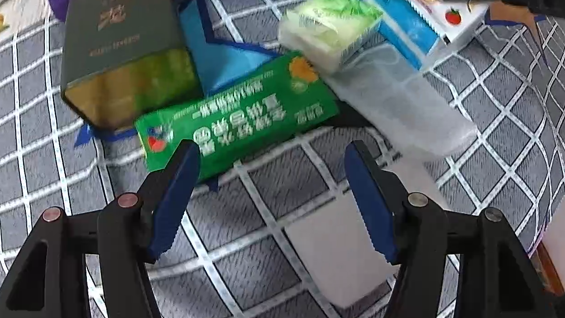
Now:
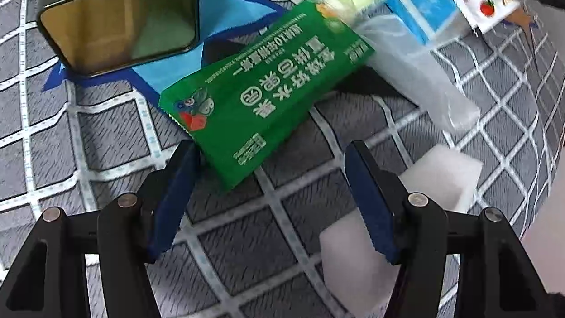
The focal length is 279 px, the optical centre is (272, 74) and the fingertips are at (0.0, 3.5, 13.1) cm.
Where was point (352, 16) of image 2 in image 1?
[338, 55]
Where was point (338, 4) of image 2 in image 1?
[325, 46]
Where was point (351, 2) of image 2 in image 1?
[336, 42]
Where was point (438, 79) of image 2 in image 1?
[433, 101]
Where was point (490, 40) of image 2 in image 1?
[491, 46]
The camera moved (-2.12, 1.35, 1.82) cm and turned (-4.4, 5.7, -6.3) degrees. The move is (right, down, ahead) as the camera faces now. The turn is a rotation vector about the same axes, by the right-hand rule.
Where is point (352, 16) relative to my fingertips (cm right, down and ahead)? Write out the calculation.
Match in image 1: (338, 55)
Lens distortion: small
With the camera's turn undone = (338, 55) rotated by (4.4, -5.7, 6.3) degrees = (313, 40)
Shift in x = 313 - 352 = -39 px
Pixels from centre = 313 - 272 = 41 px
Depth = (focal length * move right - pixels from centre * move ahead) / shift = (279 * (-2.12) - 41 * 1.82) / (-39) = (-591.48 - 74.62) / (-39) = -666.1 / (-39) = 17.1 cm
Right of the camera: about 5.1 cm
Down from the camera: about -3.7 cm
From the fingertips = (right, down, depth) - fingertips = (5.1, -3.7, 17.1) - (0.0, 3.5, 13.1) = (5.1, -7.2, 4.0) cm
Would the fingertips close on that exact spot? no
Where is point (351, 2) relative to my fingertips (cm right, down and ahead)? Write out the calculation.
Match in image 1: (336, 42)
Lens distortion: small
With the camera's turn undone = (336, 42) rotated by (4.4, -5.7, 6.3) degrees = (312, 27)
Shift in x = 312 - 351 = -39 px
Pixels from centre = 312 - 272 = 40 px
Depth = (focal length * move right - pixels from centre * move ahead) / shift = (279 * (-2.12) - 40 * 1.82) / (-39) = (-591.48 - 72.8) / (-39) = -664.28 / (-39) = 17.0 cm
Right of the camera: about 5.1 cm
Down from the camera: about -4.6 cm
From the fingertips = (right, down, depth) - fingertips = (5.1, -4.6, 17.0) - (0.0, 3.5, 13.1) = (5.1, -8.1, 3.9) cm
Would the fingertips close on that exact spot? no
